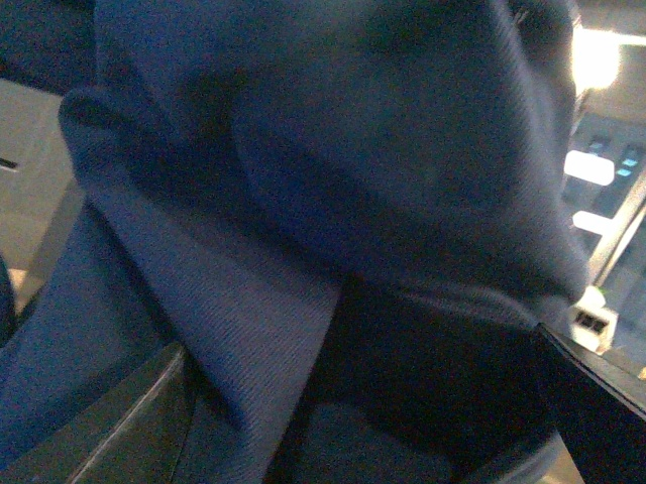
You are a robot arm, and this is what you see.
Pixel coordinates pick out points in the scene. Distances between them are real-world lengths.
The Euclidean distance from pixel (96, 220) to pixel (422, 263) measures 90 mm.
Looking at pixel (268, 199) and pixel (489, 72), the one further back is pixel (268, 199).
Looking through the camera, pixel (96, 220) is about 112 mm away.
The distance separating pixel (98, 344) and pixel (268, 199) is roughly 56 mm.
From where the picture was taken, pixel (98, 344) is about 99 mm away.
Looking at pixel (392, 124) and pixel (174, 177), what sits nearer the lens is pixel (392, 124).
The depth of pixel (422, 263) is 96 mm.
Pixel (489, 72) and pixel (174, 177) sit about 80 mm from each other.
